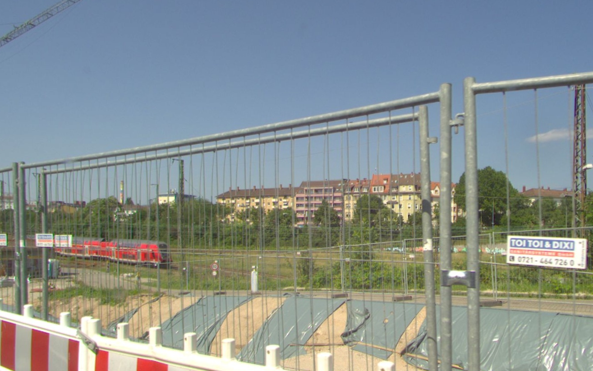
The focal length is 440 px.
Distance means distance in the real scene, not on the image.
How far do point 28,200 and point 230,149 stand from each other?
1898 mm

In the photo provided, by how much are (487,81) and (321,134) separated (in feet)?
2.96

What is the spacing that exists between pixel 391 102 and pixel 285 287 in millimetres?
27037

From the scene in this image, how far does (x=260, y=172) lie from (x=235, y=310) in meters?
19.1

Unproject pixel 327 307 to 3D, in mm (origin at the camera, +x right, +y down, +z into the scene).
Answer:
(1122, 4230, 15646)

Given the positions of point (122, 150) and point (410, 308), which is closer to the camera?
point (122, 150)

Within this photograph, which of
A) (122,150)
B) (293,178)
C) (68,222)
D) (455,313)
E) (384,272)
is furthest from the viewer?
(384,272)

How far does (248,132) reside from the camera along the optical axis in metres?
2.21

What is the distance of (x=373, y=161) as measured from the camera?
1.79 m

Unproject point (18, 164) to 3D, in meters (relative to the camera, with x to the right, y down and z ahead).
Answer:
(-2.14, -0.14, 3.70)

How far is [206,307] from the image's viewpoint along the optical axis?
22.2 meters

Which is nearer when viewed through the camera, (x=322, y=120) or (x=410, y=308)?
(x=322, y=120)

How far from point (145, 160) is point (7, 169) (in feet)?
4.68

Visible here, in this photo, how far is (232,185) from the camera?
226 cm

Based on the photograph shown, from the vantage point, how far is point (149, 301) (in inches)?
999

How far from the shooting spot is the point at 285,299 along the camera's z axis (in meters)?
18.5

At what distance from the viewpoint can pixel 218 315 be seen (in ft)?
67.6

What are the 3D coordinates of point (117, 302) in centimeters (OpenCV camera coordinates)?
(-1056, 668, 2699)

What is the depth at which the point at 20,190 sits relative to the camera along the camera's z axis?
11.8 ft

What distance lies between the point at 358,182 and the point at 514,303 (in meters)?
12.8

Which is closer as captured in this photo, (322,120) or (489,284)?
(322,120)

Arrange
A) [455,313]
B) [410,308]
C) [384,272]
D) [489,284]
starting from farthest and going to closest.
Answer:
[384,272]
[489,284]
[410,308]
[455,313]

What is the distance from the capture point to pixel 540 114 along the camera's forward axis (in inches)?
53.5
